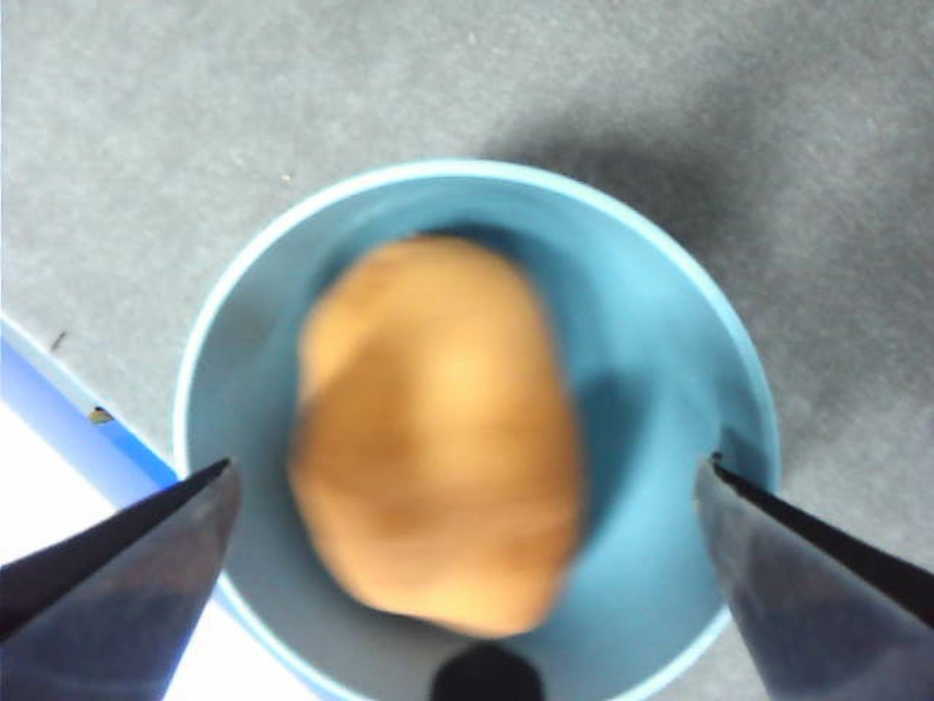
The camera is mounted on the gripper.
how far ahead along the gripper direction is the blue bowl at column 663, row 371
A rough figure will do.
3 cm
